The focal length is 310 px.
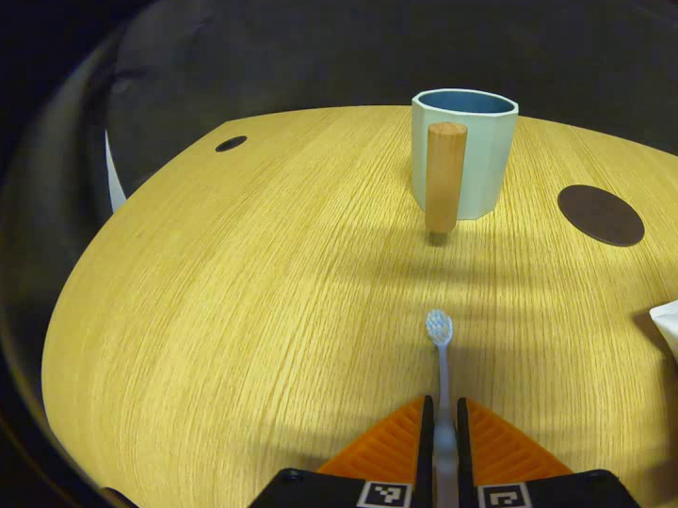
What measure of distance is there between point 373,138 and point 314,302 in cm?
26.7

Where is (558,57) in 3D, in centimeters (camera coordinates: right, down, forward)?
(26.2, -32.8, 24.9)

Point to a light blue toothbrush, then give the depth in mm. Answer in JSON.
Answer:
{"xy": [442, 354], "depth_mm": 155}

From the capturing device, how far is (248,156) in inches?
16.05

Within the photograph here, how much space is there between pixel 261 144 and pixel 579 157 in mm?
452

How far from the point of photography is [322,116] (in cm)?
45.9

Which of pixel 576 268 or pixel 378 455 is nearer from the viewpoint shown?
pixel 378 455

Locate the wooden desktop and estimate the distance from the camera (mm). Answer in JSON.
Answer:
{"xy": [234, 306], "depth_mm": 222}

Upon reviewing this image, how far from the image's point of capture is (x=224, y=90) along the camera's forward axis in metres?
0.490

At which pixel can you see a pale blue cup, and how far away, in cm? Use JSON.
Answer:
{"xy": [475, 152], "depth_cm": 18.5}

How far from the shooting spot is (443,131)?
0.147 meters

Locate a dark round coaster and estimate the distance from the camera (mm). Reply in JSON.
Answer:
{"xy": [601, 214], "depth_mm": 204}

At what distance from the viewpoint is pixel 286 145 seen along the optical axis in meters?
0.404

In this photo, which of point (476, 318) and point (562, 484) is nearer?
point (562, 484)

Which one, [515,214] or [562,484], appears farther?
[515,214]

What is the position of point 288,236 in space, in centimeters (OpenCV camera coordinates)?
(-4.5, -1.7, 26.3)

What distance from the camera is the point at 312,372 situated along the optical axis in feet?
0.562

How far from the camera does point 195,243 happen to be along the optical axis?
29.7cm

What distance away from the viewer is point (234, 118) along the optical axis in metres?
0.550

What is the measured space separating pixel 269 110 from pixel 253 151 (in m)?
0.174

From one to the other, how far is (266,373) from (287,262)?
0.099 metres
